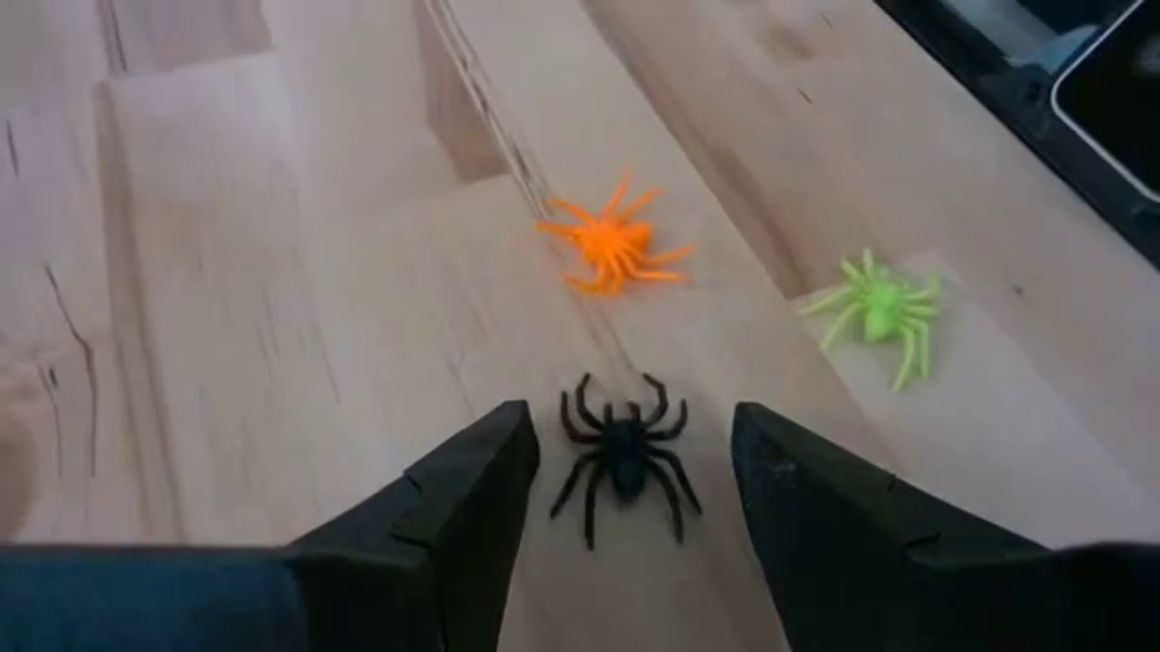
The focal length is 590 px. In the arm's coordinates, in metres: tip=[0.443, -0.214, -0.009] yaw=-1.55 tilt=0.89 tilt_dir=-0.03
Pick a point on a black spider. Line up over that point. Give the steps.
Black spider: at (622, 460)
Going straight down, the gripper lands at: (636, 437)
Offset right in the image ≈ -0.003 m
Offset up in the image ≈ -0.004 m
Image right, in the arm's axes = (cos(yaw), sin(yaw)) = (cos(-1.55), sin(-1.55)) = (0.021, -1.000)
Image up, in the arm's axes = (-sin(yaw), cos(yaw)) = (1.000, 0.021)
Move = offset right × image right + offset up × image up = -0.003 × (0.021, -1.000) + (-0.004) × (1.000, 0.021) = (-0.004, 0.003) m
Target = tip + move = (0.443, -0.214) + (-0.004, 0.003) = (0.439, -0.211) m
Distance to move = √((-0.004)² + 0.003²) = 0.005 m
Already lined up (within 0.02 m)? 0.005 < 0.02, so yes
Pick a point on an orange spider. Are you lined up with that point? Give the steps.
Orange spider: at (613, 243)
Going straight down, the gripper lands at: (636, 437)
Offset right in the image ≈ -0.003 m
Offset up in the image ≈ 0.044 m
Image right, in the arm's axes = (cos(yaw), sin(yaw)) = (cos(-1.55), sin(-1.55)) = (0.021, -1.000)
Image up, in the arm's axes = (-sin(yaw), cos(yaw)) = (1.000, 0.021)
Move = offset right × image right + offset up × image up = -0.003 × (0.021, -1.000) + 0.044 × (1.000, 0.021) = (0.044, 0.004) m
Target = tip + move = (0.443, -0.214) + (0.044, 0.004) = (0.487, -0.210) m
Distance to move = √(0.044² + 0.004²) = 0.044 m
Lined up (within 0.02 m)? 0.044 ≥ 0.02, so no
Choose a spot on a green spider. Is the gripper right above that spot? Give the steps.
Green spider: at (878, 310)
Going straight down, the gripper lands at: (636, 437)
Offset right in the image ≈ 0.057 m
Offset up in the image ≈ 0.032 m
Image right, in the arm's axes = (cos(yaw), sin(yaw)) = (cos(-1.55), sin(-1.55)) = (0.021, -1.000)
Image up, in the arm's axes = (-sin(yaw), cos(yaw)) = (1.000, 0.021)
Move = offset right × image right + offset up × image up = 0.057 × (0.021, -1.000) + 0.032 × (1.000, 0.021) = (0.033, -0.056) m
Target = tip + move = (0.443, -0.214) + (0.033, -0.056) = (0.476, -0.270) m
Distance to move = √(0.033² + (-0.056)²) = 0.065 m
Lined up (within 0.02 m)? 0.065 ≥ 0.02, so no
